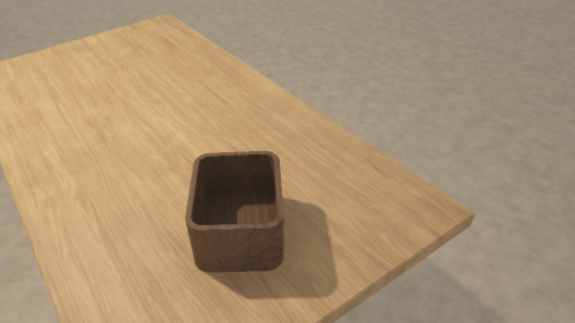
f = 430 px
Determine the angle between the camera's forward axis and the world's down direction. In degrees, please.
50
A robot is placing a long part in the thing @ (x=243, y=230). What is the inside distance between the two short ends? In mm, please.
135
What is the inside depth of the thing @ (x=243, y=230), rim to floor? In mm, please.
79
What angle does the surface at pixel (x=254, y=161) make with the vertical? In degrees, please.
0
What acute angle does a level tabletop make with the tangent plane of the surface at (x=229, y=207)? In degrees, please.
0
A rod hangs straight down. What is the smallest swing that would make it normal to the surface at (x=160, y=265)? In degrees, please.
0
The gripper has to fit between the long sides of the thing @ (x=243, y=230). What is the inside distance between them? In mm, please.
108
